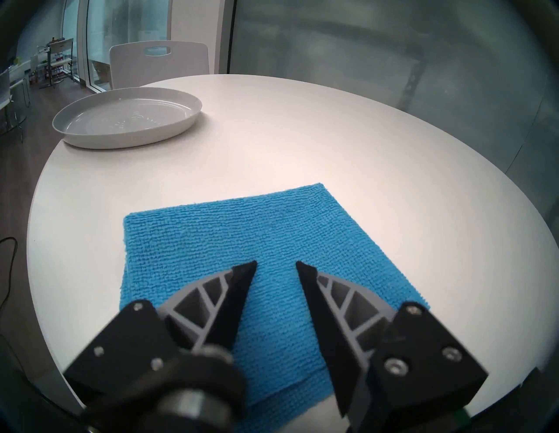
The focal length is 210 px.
### depth from camera for pixel 438,280
6 inches

### depth from camera for pixel 137,255
4 inches

### depth from camera for pixel 351,158
11 inches

### depth from camera for pixel 364,214
7 inches

### depth from camera for pixel 116,237
5 inches

